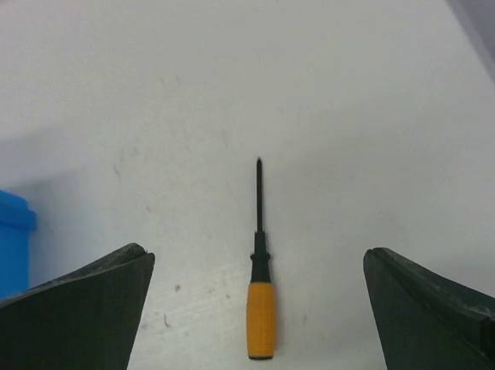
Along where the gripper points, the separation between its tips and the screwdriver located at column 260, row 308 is 1.4 inches.
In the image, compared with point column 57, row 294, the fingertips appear higher.
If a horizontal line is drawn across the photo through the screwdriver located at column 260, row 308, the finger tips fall above it.
